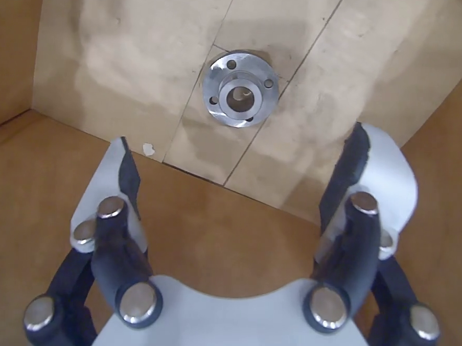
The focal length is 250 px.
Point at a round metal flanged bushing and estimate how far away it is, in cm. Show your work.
Pixel: (240, 86)
Endpoints: (203, 91), (277, 87)
Size in pixels = √((277 - 203)² + (91 - 87)²) = 74 px
Physical size ≈ 5.3 cm
Depth = focal length × physical size / size in pixels = 250 × 5.3 / 74 = 17.9 cm
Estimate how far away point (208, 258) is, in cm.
16.6
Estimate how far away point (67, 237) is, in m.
0.135
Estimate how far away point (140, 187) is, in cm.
18.7
